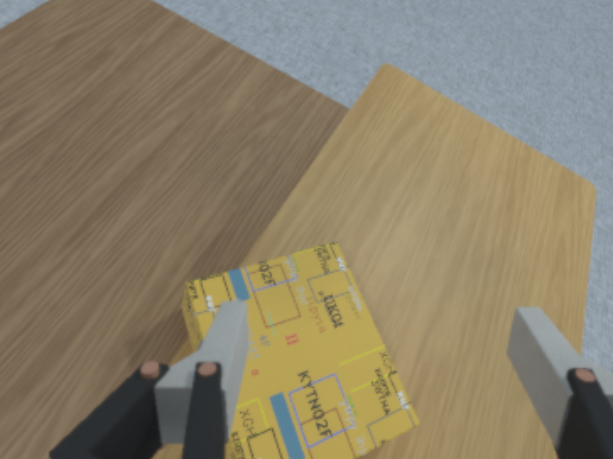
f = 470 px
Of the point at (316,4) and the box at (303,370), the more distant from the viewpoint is the point at (316,4).
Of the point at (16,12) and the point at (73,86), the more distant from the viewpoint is the point at (16,12).
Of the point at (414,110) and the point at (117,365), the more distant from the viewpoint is the point at (414,110).
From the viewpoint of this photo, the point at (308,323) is 28.5 cm away.
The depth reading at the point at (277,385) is 26.5 cm.
